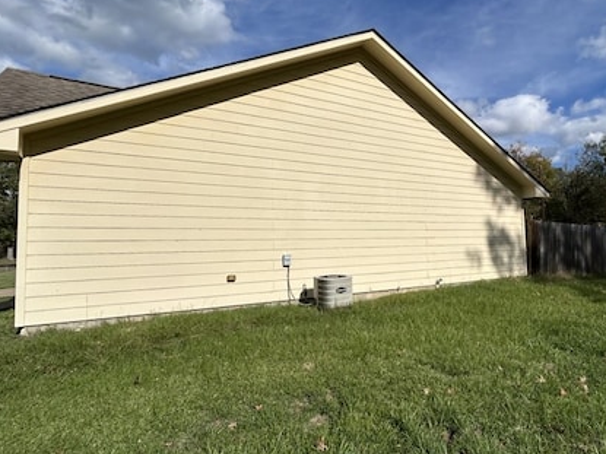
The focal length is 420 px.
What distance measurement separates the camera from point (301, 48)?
7780mm

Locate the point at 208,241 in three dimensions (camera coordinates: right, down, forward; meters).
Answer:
(-1.53, 0.24, 7.39)

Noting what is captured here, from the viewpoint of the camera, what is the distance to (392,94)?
925 cm

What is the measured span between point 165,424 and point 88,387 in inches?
54.5

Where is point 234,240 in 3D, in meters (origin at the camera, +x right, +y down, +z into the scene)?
(-1.13, 0.22, 7.58)

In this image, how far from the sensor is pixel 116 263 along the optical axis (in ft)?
22.5

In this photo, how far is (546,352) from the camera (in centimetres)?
425

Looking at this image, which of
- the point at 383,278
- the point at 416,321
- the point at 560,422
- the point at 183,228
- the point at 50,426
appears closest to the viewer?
the point at 560,422

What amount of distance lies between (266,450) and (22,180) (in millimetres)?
5608

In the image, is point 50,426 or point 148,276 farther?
point 148,276

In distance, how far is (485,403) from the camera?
317cm

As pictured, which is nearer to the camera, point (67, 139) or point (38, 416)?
point (38, 416)

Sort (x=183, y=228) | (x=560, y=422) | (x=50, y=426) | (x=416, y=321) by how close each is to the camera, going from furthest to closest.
1. (x=183, y=228)
2. (x=416, y=321)
3. (x=50, y=426)
4. (x=560, y=422)

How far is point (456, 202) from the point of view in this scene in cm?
989

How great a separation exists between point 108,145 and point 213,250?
2238 millimetres

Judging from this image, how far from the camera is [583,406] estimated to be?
9.69ft

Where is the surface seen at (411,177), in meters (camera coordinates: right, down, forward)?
(2.49, -1.14, 9.31)

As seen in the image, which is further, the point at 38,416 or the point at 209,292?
the point at 209,292

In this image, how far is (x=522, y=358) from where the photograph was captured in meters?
4.13

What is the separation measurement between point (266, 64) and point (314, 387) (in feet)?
18.8

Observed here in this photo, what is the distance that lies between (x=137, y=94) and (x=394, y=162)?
5.11m

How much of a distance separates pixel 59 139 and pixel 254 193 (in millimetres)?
2922

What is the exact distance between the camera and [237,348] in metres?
5.26
